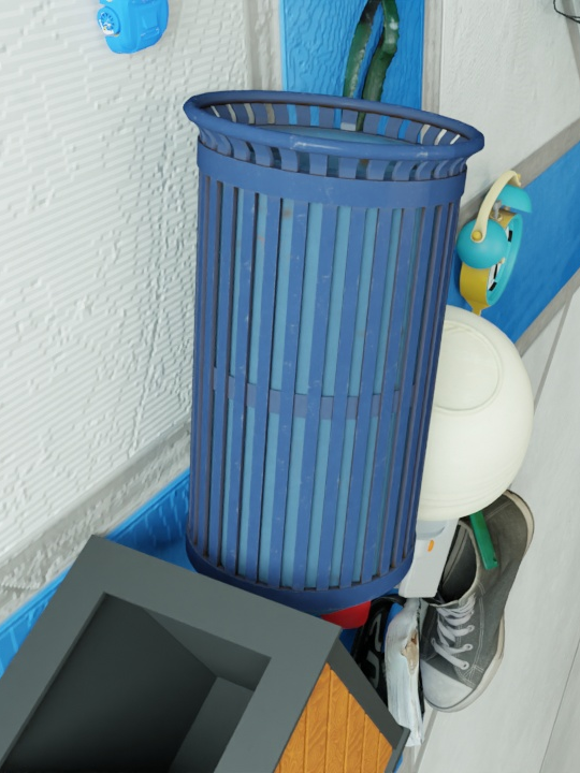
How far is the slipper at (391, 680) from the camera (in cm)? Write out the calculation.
Edge pixels: (404, 599), (408, 746)
Real size across the line of sight ≈ 11.9 cm
Apparent size = sqrt((408 - 404)^2 + (746 - 599)^2) = 147 px
Focal length ≈ 990 px
Distance = focal length * real size / apparent size = 990 * 11.9 / 147 = 80.1 cm
